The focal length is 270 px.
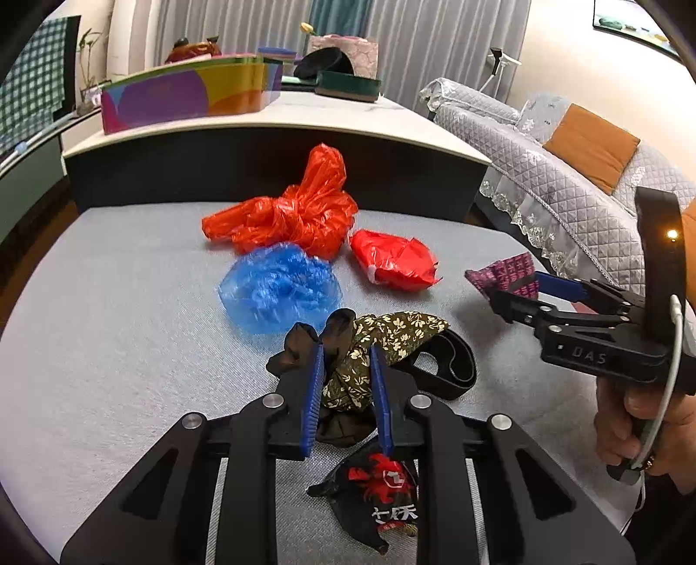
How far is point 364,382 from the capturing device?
11.6 centimetres

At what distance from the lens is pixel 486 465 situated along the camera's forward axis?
5.5cm

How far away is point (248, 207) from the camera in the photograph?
210mm

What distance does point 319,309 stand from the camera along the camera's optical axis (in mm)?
193

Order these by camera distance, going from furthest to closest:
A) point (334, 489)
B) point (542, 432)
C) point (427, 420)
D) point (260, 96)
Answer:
point (260, 96), point (542, 432), point (334, 489), point (427, 420)

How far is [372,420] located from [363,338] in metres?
0.042

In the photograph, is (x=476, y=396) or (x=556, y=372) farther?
(x=556, y=372)

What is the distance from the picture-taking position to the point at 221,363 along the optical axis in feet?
0.515

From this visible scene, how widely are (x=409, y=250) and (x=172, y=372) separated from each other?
0.209 meters

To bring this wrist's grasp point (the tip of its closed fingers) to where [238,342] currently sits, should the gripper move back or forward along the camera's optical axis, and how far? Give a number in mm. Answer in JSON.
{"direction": "forward", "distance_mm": 40}

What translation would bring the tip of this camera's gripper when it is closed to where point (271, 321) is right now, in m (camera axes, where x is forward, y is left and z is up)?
(0.041, 0.051, 0.009)

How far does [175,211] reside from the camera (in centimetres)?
25.7

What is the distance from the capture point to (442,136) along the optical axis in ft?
1.080

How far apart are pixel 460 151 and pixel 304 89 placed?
1.438 feet

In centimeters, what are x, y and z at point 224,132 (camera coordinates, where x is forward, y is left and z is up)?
(22.6, 12.9, 15.7)

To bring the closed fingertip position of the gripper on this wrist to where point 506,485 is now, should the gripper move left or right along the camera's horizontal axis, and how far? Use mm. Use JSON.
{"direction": "right", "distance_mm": 37}

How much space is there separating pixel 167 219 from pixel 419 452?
313 mm

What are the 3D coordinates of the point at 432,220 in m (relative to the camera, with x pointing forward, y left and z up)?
(0.330, -0.109, 0.082)

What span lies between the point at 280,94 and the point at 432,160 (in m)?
0.350

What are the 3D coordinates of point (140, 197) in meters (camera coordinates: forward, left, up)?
(0.252, 0.265, 0.110)

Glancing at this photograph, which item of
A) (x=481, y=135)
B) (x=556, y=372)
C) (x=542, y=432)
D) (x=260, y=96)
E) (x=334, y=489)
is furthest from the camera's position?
(x=481, y=135)

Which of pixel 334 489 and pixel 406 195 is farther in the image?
pixel 406 195

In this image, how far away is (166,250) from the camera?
21.4 centimetres

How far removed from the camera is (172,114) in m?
0.221

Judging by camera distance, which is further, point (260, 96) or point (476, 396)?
point (260, 96)

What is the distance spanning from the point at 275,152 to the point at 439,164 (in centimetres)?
18.6

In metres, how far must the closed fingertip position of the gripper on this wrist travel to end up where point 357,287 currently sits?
0.102
